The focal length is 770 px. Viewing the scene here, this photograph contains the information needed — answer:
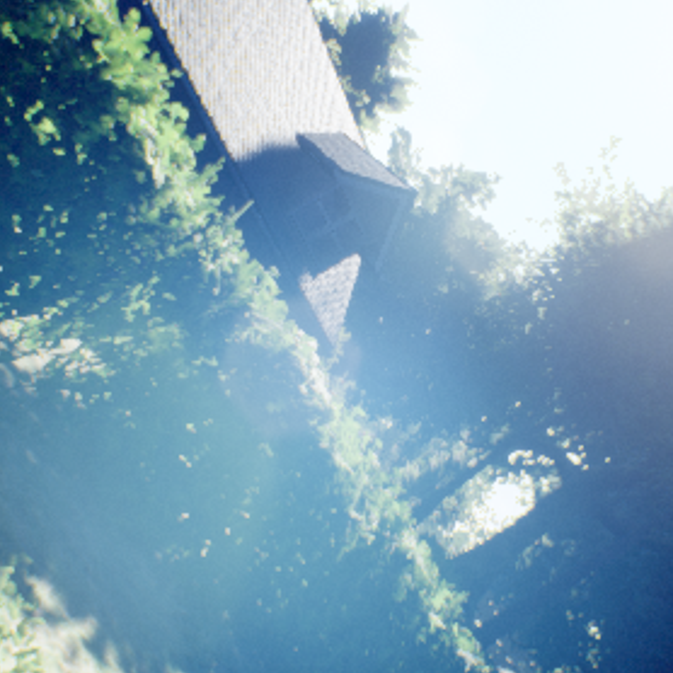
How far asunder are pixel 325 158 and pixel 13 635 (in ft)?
47.4

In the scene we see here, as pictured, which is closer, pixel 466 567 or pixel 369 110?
pixel 466 567

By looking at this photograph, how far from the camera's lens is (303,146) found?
18.8 metres

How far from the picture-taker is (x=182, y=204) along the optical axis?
6.33 m

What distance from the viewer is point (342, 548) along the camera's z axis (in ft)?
28.6

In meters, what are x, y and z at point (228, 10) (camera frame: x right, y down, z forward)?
(-2.26, -7.09, 16.66)

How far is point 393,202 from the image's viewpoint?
1922 cm

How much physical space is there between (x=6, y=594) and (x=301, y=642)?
18.7ft

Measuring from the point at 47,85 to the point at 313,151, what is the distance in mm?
13301

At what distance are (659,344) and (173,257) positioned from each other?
32812 millimetres

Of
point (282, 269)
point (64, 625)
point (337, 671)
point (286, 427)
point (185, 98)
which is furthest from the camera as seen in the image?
point (282, 269)

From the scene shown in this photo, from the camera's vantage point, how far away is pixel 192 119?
1590 cm

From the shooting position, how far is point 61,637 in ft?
17.1

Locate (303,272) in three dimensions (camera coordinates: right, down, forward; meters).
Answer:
(-0.71, -1.63, 19.07)

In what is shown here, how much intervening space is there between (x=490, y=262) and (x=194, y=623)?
62.3 meters

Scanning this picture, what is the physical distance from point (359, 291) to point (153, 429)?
213 feet

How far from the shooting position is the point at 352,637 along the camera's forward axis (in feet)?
34.0

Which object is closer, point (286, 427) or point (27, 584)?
point (27, 584)

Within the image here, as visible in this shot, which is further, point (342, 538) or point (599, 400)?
point (599, 400)

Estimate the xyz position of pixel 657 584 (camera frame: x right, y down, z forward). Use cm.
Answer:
(1836, 1396, 4330)

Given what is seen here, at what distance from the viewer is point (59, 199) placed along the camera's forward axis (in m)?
5.79

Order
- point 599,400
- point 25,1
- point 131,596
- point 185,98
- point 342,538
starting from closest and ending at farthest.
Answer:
point 25,1 < point 131,596 < point 342,538 < point 185,98 < point 599,400

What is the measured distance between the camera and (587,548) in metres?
49.6
